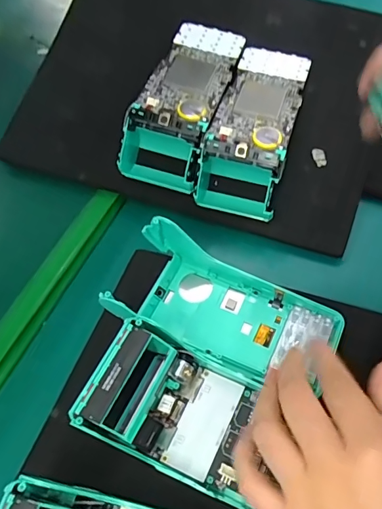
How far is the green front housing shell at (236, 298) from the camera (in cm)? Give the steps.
Edges: (142, 233), (338, 342)
Physical span ≈ 17.0 cm
Span in pixels = √((338 − 142)² + (342 − 233)²) = 224 px
Focal length ≈ 420 px
Depth = focal length × physical span ÷ span in pixels = 420 × 17.0 ÷ 224 = 31.9 cm
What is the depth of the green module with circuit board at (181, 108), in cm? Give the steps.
Edges: (205, 26), (147, 182)
Physical span ≈ 15.4 cm
Span in pixels = √((205 − 147)² + (182 − 26)²) = 166 px
Depth = focal length × physical span ÷ span in pixels = 420 × 15.4 ÷ 166 = 39.0 cm
